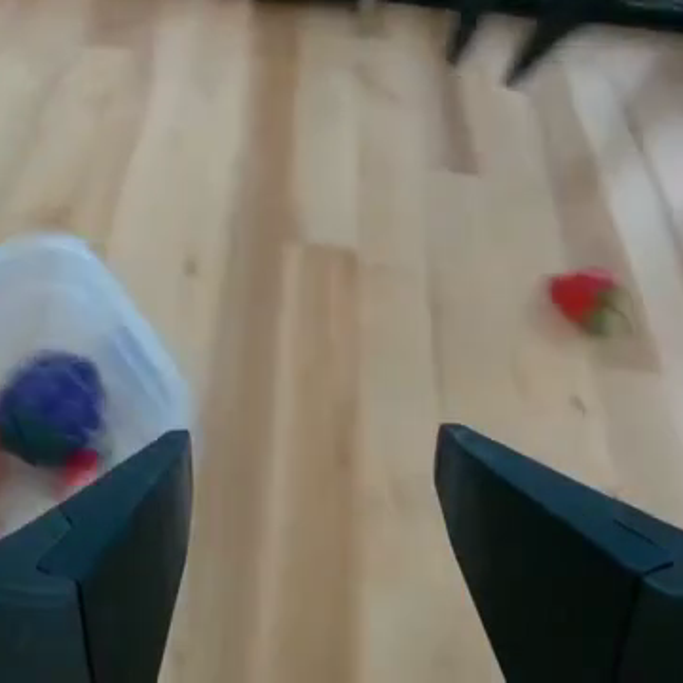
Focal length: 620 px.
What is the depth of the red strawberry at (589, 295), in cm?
34.0
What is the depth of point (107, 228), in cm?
38.4
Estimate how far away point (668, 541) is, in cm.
6.3
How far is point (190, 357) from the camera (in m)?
0.337
